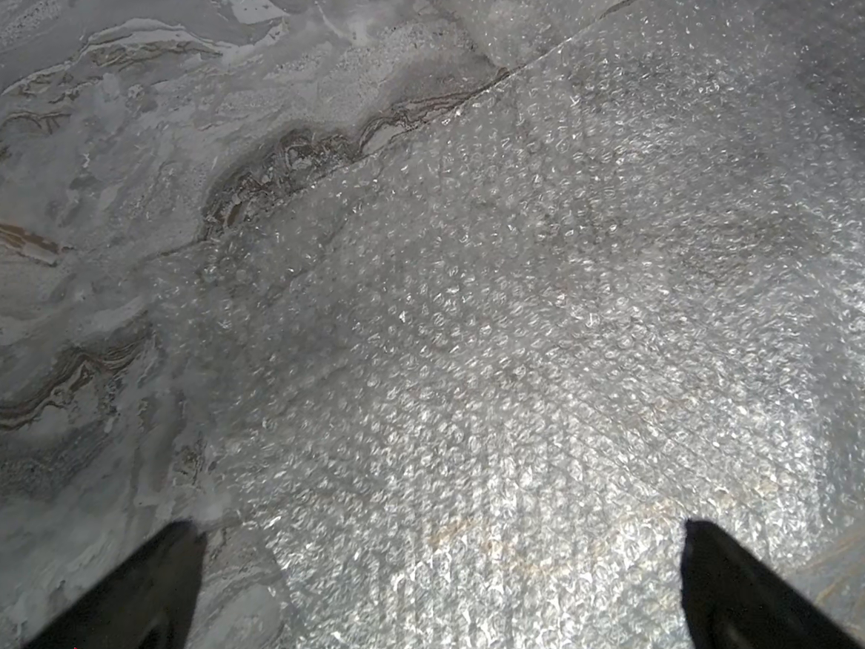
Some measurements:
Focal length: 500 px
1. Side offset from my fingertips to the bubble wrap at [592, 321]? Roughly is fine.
8 centimeters to the right
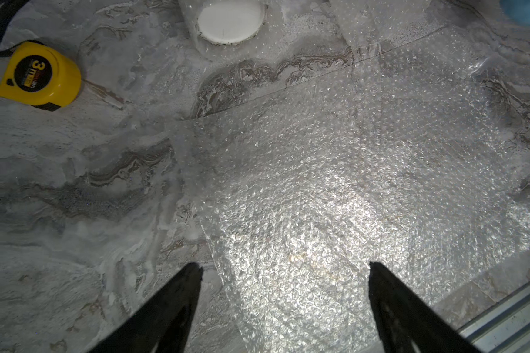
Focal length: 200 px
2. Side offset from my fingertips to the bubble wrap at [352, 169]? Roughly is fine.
8 centimeters to the right
